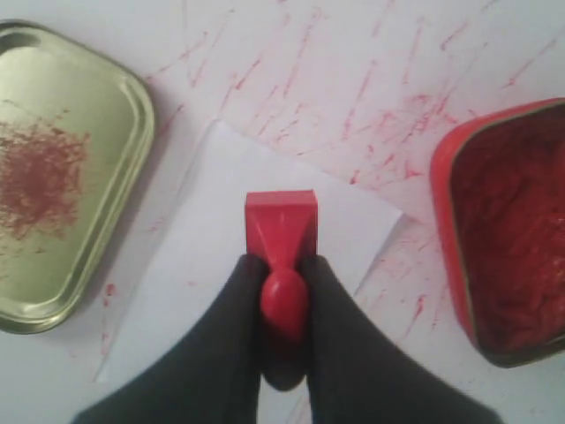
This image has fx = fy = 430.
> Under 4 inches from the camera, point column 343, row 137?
No
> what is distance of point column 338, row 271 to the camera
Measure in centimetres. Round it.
22 centimetres
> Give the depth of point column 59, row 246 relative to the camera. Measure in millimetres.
208 millimetres
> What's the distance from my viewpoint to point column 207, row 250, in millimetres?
216 millimetres
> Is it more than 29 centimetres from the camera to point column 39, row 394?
No
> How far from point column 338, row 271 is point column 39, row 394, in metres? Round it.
0.16 metres
